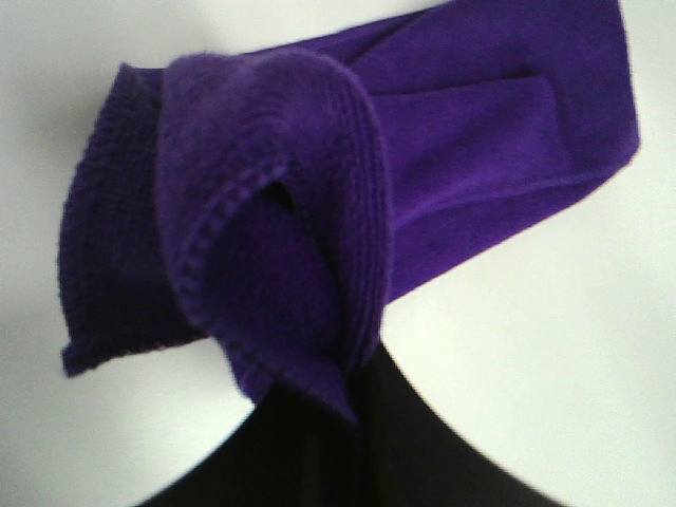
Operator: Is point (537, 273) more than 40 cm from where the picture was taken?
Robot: no
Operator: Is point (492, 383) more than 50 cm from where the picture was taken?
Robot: no
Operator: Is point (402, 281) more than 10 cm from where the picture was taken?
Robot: yes
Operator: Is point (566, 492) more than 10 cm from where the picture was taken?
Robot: yes
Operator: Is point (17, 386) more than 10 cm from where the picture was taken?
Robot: yes
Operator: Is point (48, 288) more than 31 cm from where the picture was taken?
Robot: no
